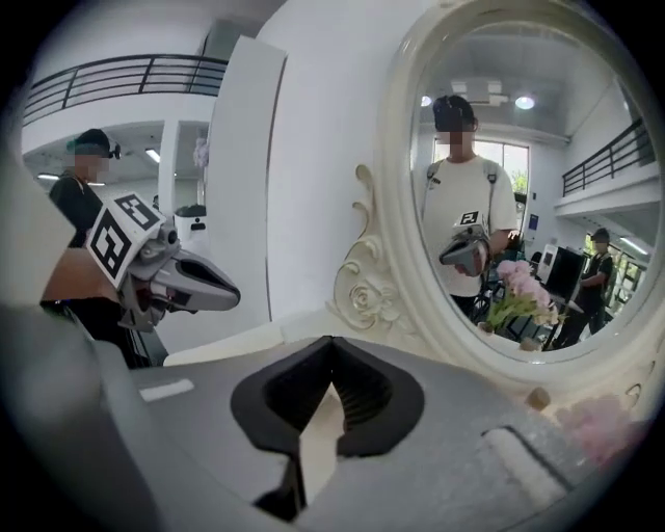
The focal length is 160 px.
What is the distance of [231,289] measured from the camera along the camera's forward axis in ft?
0.603

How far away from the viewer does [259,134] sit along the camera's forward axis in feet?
1.720

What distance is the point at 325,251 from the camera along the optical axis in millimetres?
419

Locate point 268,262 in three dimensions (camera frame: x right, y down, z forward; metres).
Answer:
(-0.309, 0.003, 0.736)

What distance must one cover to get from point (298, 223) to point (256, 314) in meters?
0.604

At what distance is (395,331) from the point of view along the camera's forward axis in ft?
0.831

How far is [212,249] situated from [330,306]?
0.563 meters

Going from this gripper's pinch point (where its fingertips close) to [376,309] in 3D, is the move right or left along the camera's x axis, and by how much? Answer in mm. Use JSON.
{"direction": "right", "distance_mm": 86}

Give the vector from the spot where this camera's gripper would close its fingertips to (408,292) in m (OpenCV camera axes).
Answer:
(0.119, -0.008, 0.108)

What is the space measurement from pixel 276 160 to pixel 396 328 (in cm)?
69.4

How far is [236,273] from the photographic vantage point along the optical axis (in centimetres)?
67.2

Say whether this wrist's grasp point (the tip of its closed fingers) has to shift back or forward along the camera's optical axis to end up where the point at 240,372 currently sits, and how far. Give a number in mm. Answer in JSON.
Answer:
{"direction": "back", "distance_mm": 55}

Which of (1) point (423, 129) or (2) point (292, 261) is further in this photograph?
(2) point (292, 261)

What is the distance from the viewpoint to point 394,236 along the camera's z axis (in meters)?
0.217

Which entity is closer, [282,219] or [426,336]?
[426,336]

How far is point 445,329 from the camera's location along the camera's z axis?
17.9 cm

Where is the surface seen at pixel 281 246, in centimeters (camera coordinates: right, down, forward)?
(-20.5, -6.0, 61.5)

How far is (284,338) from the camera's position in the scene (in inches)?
11.44

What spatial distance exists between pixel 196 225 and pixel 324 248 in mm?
1932

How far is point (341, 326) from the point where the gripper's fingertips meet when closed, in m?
0.250

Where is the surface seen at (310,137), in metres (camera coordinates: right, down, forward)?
(-0.063, -0.362, 0.387)

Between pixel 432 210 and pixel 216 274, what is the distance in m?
0.324

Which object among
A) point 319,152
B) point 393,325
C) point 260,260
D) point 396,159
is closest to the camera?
point 396,159

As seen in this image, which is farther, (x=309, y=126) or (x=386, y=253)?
(x=309, y=126)

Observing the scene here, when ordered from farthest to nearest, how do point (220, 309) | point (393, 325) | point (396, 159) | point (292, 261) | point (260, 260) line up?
point (260, 260)
point (292, 261)
point (393, 325)
point (396, 159)
point (220, 309)

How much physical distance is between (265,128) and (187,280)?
28.37 inches

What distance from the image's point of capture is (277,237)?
624 mm
